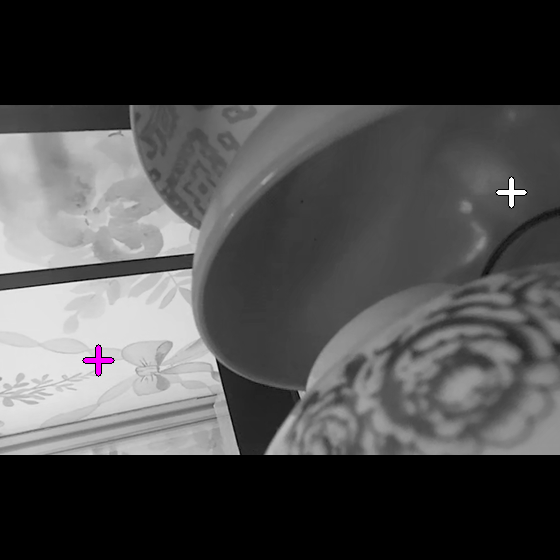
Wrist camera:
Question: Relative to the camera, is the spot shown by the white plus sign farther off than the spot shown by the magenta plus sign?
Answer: no

